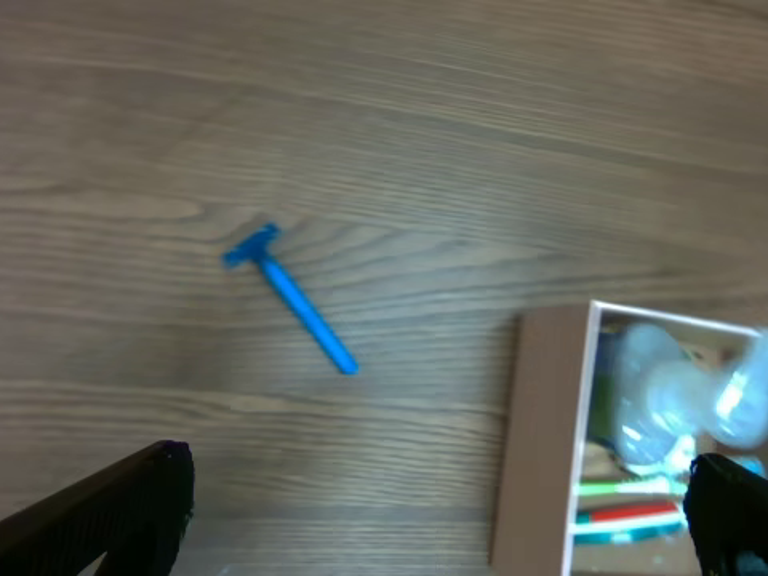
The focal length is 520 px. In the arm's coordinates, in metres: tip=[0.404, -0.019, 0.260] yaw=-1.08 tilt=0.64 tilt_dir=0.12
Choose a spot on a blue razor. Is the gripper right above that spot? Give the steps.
Blue razor: at (252, 248)
Spot straight below the gripper: (332, 389)
Error right in the image ≈ -0.055 m
Error up in the image ≈ 0.092 m
Image right, in the arm's axes = (cos(yaw), sin(yaw)) = (cos(-1.08), sin(-1.08)) = (0.471, -0.882)
Image up, in the arm's axes = (-sin(yaw), cos(yaw)) = (0.882, 0.471)
Move = error right × image right + error up × image up = -0.055 × (0.471, -0.882) + 0.092 × (0.882, 0.471) = (0.055, 0.092) m
Target = tip + move = (0.404, -0.019) + (0.055, 0.092) = (0.459, 0.073) m
Length of the move = √(0.055² + 0.092²) = 0.107 m
Lined up (within 0.02 m)? 0.107 ≥ 0.02, so no
